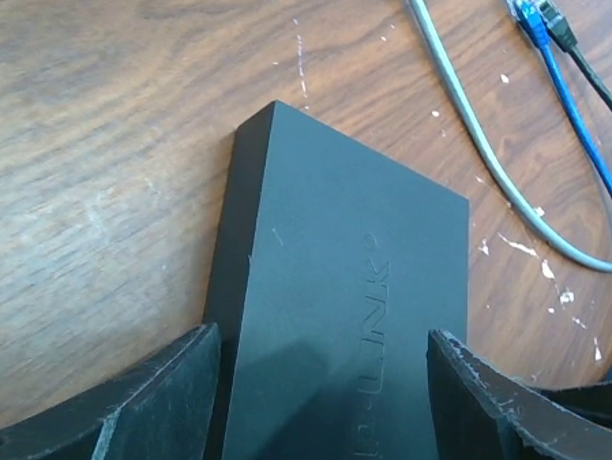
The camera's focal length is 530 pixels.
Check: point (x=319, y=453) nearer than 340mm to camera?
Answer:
Yes
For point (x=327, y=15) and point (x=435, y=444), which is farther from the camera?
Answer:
Point (x=327, y=15)
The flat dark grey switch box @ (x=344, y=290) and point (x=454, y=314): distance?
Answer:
56mm
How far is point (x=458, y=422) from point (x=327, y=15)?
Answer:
186mm
